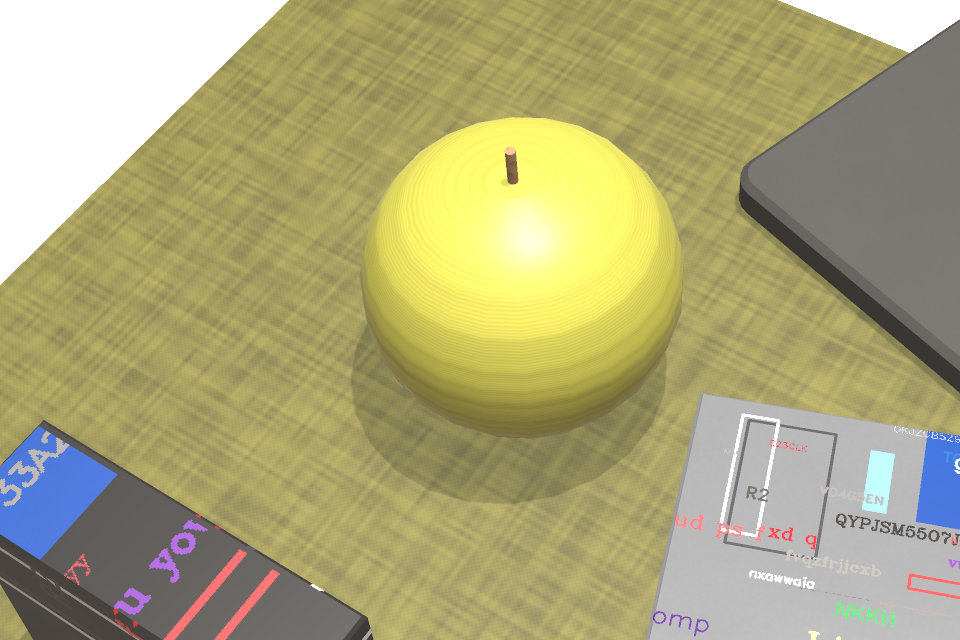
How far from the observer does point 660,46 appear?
1.773 feet

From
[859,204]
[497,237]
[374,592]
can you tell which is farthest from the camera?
[859,204]

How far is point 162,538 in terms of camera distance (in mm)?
369

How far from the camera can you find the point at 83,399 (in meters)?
0.48

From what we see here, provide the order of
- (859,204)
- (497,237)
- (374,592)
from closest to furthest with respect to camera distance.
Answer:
(497,237) → (374,592) → (859,204)

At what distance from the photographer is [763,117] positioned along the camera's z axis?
521mm

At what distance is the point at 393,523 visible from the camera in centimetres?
45.1

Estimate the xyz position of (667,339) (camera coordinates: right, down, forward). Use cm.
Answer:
(4.5, 0.5, 43.5)

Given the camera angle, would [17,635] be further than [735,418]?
Yes

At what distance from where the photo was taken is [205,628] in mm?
356

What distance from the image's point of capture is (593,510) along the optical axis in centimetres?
44.9

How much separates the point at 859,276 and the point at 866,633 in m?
0.14

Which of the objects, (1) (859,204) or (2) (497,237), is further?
(1) (859,204)

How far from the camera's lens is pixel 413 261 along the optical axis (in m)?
0.42

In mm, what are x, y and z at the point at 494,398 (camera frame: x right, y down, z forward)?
(3, 18, 421)

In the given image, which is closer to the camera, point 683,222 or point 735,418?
point 735,418

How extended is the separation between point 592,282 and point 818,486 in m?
0.07

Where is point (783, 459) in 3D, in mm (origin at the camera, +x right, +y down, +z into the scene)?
(61, 28, 371)

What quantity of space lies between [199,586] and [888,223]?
0.21 meters

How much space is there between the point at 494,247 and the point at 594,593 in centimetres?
8.8

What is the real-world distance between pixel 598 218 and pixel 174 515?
0.12 metres

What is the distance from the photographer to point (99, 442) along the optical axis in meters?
0.47

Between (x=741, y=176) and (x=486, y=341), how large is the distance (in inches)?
4.58
